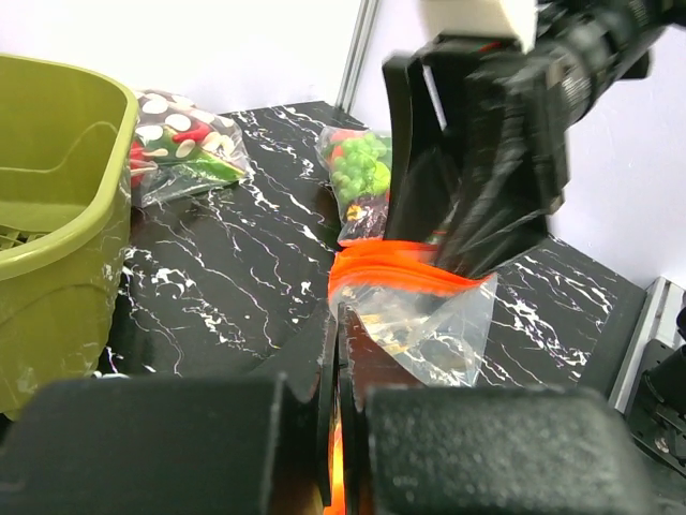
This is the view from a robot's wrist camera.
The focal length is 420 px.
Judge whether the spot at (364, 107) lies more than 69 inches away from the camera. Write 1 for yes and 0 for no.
0

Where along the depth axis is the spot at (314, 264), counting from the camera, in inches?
about 20.0 inches

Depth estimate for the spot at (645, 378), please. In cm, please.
about 48.1 centimetres

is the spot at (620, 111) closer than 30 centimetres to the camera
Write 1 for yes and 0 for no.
0

